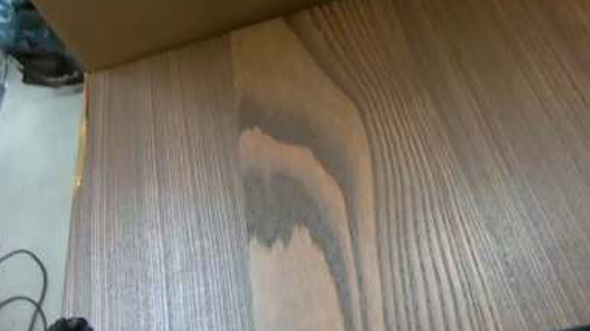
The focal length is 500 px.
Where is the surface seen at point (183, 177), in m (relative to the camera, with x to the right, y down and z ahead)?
(-0.086, 0.009, 0.404)

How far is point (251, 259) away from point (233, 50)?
199 millimetres

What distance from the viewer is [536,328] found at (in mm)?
277

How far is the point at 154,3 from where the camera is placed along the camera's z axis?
436 mm

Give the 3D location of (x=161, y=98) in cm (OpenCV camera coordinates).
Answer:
(-11.5, -5.9, 45.3)

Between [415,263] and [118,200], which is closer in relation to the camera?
[415,263]

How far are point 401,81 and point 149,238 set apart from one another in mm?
226

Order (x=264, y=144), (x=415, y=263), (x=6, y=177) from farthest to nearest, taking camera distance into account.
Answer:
1. (x=6, y=177)
2. (x=264, y=144)
3. (x=415, y=263)

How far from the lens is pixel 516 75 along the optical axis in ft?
1.192

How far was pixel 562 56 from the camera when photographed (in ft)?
1.179

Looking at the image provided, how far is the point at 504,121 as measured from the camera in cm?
34.8

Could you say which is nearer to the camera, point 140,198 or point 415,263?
point 415,263

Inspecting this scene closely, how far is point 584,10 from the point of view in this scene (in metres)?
0.374

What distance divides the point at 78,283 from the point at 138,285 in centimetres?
5.0

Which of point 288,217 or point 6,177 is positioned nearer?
point 288,217

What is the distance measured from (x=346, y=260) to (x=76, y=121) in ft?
4.740

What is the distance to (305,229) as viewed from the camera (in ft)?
1.153

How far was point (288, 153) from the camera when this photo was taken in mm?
386

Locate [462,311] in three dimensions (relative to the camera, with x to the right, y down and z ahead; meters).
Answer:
(0.101, 0.088, 0.294)

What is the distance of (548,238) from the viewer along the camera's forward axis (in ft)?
0.982

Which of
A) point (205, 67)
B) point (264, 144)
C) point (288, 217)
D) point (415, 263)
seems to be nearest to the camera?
point (415, 263)

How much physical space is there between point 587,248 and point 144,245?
30.4cm

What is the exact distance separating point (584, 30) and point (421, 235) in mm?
209
